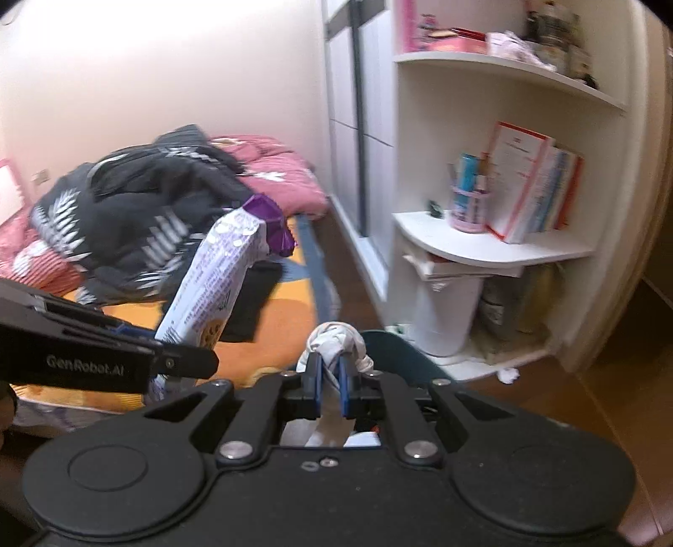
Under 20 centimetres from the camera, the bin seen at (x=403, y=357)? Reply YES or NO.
NO
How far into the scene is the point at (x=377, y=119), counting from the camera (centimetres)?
That's 96.0 centimetres.
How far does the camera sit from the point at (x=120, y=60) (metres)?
I'd estimate 1.137 metres.
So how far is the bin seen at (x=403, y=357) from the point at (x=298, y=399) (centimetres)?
Roughly 35.5 centimetres in a straight line.
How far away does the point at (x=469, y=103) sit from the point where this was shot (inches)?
Approximately 25.7 inches.
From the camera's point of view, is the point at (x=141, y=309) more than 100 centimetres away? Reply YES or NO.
NO
